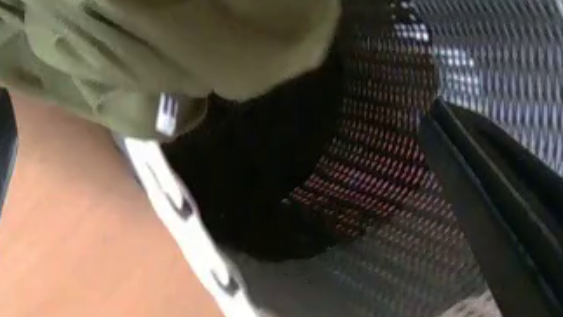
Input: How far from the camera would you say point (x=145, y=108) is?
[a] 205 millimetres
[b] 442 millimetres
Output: a
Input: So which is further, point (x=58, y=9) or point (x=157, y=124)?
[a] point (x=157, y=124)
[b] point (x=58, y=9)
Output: a
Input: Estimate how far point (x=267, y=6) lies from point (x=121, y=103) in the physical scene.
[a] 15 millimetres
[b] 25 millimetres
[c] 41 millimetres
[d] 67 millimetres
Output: d
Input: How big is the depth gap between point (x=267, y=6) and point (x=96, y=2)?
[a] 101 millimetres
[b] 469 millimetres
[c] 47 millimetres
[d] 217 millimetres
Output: c
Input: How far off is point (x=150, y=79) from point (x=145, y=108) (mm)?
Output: 15 millimetres
